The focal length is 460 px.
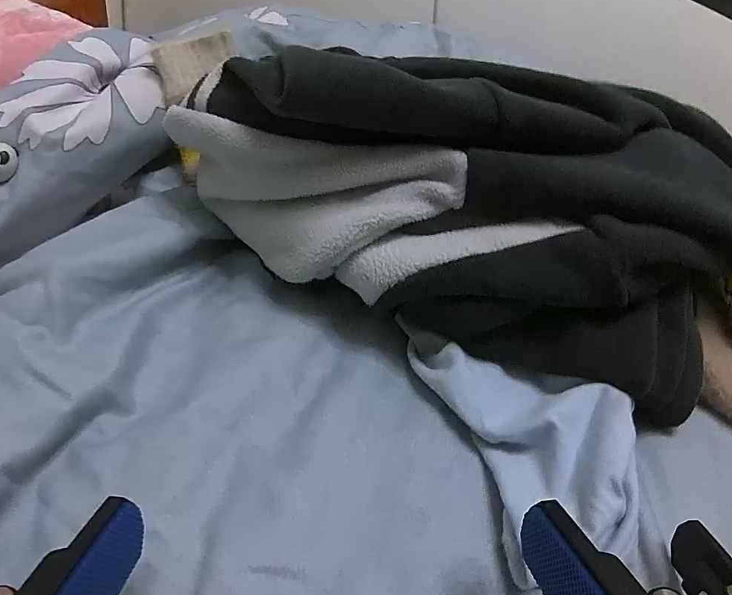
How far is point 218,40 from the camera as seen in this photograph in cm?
31.9

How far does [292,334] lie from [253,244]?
0.192ft

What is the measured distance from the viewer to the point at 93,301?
199mm

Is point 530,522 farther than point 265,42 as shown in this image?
No

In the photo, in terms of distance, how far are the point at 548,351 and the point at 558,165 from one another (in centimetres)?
8.2

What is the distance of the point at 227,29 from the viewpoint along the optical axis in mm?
330

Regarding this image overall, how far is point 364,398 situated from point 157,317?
0.11 meters

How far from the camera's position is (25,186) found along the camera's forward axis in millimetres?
233

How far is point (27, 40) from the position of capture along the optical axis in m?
0.28

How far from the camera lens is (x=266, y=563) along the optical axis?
4.98 inches

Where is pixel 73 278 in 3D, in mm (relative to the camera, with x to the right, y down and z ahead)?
(-145, -14, 196)

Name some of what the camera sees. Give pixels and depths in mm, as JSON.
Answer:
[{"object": "bed cover", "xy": [171, 401], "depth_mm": 175}, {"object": "light blue garment", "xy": [560, 438], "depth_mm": 155}, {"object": "floral pillow", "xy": [37, 162], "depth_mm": 237}, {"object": "dark fleece", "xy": [545, 177], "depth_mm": 185}]

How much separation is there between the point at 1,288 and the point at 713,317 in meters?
0.39

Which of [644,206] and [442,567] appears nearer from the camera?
[442,567]

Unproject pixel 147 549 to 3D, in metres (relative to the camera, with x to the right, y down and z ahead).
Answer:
(-0.073, 0.083, 0.123)

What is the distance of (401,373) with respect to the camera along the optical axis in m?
0.20

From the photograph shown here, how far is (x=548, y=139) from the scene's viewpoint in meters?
0.20

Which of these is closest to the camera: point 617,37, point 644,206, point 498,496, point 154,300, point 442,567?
point 442,567
